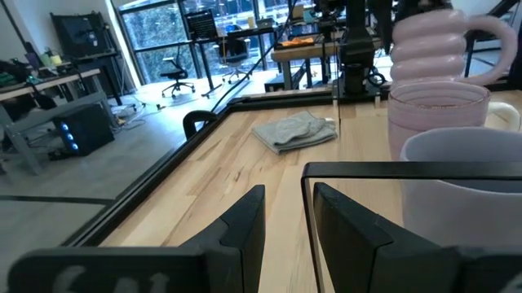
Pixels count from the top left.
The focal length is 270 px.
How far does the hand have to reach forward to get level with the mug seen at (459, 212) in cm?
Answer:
3.5
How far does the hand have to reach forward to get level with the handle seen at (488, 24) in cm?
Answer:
25.2
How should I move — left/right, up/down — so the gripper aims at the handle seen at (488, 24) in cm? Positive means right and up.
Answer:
[25.9, 9.0]
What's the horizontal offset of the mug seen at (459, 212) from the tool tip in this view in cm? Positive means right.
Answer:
10.4
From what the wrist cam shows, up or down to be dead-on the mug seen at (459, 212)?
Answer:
down
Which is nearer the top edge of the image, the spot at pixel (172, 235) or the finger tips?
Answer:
the finger tips
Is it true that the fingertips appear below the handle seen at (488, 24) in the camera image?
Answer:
yes
